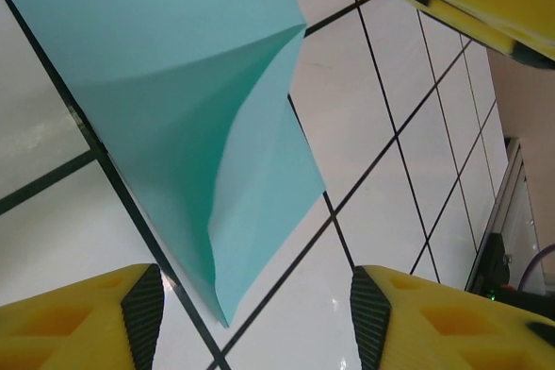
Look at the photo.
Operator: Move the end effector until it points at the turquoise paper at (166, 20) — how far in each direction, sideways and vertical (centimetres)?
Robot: left 3.5cm / up 5.1cm
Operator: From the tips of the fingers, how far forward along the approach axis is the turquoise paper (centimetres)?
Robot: 8.4cm
